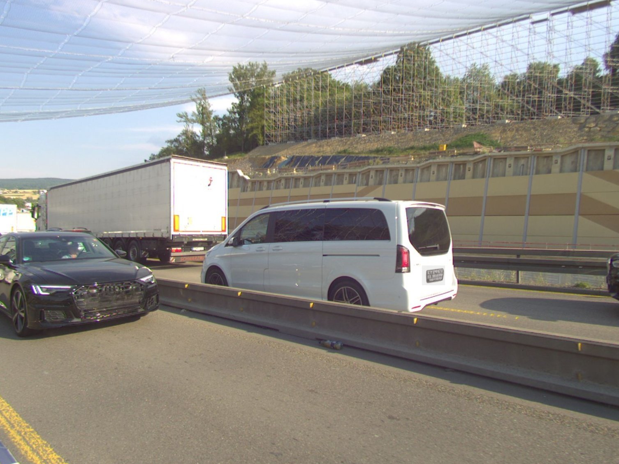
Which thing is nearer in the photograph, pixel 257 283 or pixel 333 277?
pixel 333 277

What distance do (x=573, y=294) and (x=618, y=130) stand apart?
209 ft

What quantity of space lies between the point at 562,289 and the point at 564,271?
17.5 inches

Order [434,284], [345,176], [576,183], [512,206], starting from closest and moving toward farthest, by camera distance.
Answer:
[434,284] → [576,183] → [512,206] → [345,176]

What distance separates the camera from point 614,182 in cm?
4412

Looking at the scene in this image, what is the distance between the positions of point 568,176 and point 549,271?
44580mm

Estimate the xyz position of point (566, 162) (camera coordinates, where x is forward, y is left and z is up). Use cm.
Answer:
(4787, -2968, 784)

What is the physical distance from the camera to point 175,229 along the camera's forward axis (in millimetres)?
14865

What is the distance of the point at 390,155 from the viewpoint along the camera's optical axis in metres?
76.7

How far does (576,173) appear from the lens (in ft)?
152

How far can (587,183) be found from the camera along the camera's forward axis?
45.6 meters

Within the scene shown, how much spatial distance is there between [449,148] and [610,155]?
2666cm

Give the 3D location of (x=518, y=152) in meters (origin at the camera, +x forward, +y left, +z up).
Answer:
(50.21, -25.41, 9.38)

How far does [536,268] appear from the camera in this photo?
9922mm

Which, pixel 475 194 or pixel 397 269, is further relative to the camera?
pixel 475 194

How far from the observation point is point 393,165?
62905 mm

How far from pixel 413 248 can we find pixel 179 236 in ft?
37.2

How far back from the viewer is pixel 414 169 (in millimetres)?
59589

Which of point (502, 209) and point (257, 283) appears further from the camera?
point (502, 209)

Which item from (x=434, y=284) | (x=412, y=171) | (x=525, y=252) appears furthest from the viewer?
(x=412, y=171)

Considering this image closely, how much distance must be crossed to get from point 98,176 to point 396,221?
1735 cm

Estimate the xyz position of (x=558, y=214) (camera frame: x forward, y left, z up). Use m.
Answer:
(46.98, -28.23, 1.96)

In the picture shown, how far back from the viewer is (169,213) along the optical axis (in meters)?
14.7
